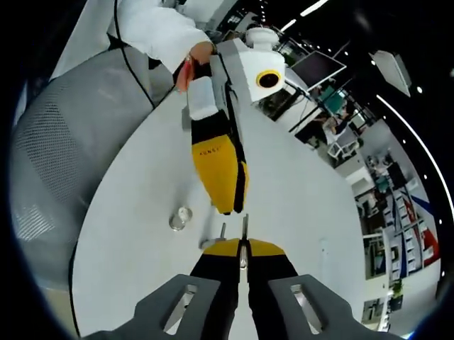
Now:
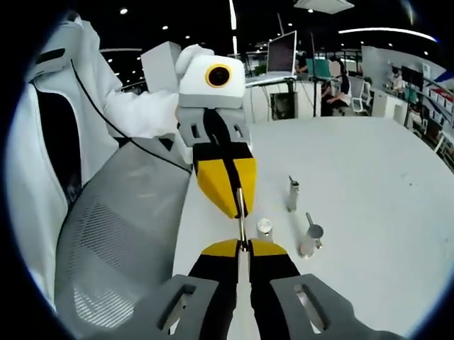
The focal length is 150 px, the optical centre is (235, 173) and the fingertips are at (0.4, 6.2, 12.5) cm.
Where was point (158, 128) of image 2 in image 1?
[155, 49]
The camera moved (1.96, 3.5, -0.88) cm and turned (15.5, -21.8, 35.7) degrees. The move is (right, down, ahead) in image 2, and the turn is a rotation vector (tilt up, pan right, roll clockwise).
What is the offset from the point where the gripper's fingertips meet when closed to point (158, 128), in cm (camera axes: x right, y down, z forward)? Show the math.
Same point in image 1: (155, 49)
Lens distortion: too large to triangulate
Depth ~ 27.2 cm
Right of the camera ~ -16.0 cm
Down from the camera ~ -9.2 cm
Offset = (right, down, depth) - fingertips = (-16.0, -9.2, 27.2) - (0.4, 6.2, 12.5) = (-16.4, -15.4, 14.7) cm
Between the fingers? no
